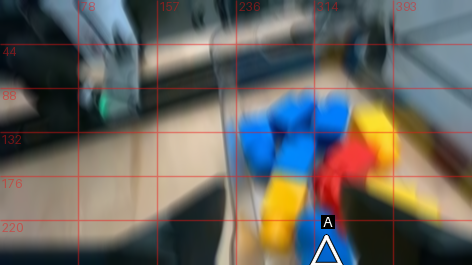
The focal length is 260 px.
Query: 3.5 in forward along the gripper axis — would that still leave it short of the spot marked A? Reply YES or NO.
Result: NO
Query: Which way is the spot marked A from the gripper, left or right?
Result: right
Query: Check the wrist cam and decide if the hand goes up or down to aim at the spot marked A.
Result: down
